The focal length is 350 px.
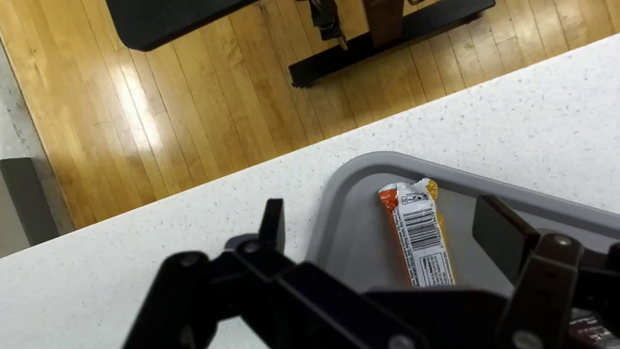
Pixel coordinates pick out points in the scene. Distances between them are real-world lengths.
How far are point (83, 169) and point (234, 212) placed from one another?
1.374m

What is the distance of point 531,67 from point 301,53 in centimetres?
98.5

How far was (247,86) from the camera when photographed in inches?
49.01

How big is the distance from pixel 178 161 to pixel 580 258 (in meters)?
1.361

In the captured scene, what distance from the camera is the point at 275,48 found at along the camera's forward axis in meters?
1.210

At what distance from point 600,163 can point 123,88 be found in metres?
1.463

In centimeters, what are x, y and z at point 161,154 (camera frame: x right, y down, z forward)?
(-57.7, -5.9, 134.6)

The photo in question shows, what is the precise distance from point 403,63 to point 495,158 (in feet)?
2.962

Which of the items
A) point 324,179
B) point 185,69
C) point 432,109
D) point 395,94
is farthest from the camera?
point 185,69

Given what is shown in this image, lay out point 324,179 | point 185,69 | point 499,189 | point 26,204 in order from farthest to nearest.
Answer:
point 26,204 → point 185,69 → point 324,179 → point 499,189

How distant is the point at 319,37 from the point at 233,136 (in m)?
0.457

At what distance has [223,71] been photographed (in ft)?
4.129

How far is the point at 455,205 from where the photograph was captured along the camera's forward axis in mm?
306

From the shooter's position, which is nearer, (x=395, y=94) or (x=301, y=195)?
(x=301, y=195)

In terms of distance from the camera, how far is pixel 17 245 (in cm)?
132.8

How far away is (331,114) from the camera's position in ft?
3.911

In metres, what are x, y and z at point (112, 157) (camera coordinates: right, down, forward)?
(-0.793, -0.052, 1.395)

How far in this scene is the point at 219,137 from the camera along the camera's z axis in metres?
1.287

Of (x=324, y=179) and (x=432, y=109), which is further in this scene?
(x=324, y=179)

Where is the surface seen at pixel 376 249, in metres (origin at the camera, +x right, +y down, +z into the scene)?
(0.058, 0.073, 0.325)

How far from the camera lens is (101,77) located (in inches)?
53.69

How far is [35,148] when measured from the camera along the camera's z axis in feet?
4.802
